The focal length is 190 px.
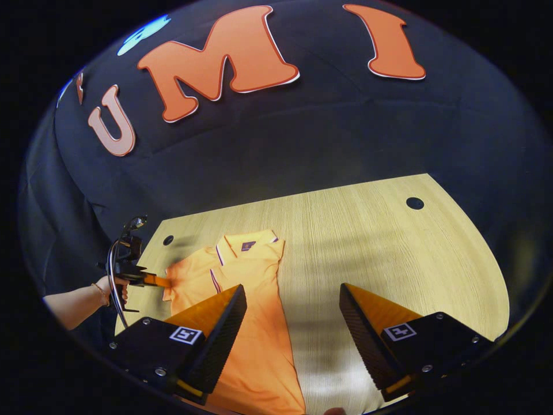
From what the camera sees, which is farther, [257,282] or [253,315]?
[257,282]

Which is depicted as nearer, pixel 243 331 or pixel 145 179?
pixel 243 331

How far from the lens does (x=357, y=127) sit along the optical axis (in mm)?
379

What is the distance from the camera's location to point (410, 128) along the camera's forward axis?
34.4 centimetres

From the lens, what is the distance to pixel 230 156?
0.481 metres

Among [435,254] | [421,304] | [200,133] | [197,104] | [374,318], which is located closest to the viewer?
[374,318]

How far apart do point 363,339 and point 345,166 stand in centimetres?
49.0

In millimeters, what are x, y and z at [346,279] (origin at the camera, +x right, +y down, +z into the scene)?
(130, 153, 304)

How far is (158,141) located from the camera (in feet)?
1.414

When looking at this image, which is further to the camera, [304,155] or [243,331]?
[304,155]

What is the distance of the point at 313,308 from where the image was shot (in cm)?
27.4

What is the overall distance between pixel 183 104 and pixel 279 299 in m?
0.545

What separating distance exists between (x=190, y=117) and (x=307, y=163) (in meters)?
0.347

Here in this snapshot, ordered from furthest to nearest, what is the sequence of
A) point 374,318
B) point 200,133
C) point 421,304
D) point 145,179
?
1. point 145,179
2. point 200,133
3. point 421,304
4. point 374,318

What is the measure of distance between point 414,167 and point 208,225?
714 millimetres

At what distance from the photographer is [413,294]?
21.9 centimetres

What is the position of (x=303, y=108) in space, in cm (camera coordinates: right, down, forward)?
(5.7, -25.5, 36.0)

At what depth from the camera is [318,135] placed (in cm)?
41.3

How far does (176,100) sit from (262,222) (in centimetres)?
45.7

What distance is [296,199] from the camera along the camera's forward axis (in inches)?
22.52

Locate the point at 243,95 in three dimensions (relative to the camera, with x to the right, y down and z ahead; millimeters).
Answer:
(-77, -284, 340)

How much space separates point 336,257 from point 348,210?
0.543ft

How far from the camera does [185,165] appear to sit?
50.6cm
